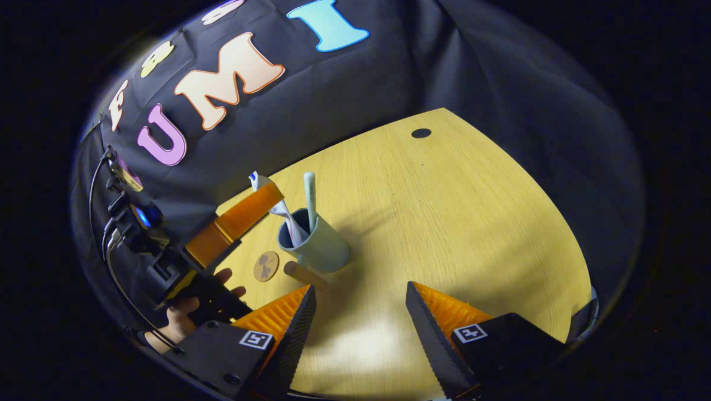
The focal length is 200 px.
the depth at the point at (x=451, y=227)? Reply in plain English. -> It's 10.0 inches away.
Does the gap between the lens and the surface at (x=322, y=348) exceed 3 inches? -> yes
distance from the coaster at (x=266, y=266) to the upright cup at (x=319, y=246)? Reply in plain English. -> About 8.0 inches.
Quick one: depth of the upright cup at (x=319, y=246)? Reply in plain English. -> It's 9.6 inches away.
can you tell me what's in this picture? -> a fisheye view of a light wooden table with a cup on it holding a couple of long thin items, a second gripper reaching in from the left, and colorful letters on a dark cloth behind.
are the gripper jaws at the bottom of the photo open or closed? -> they're open, with a clear gap between them.
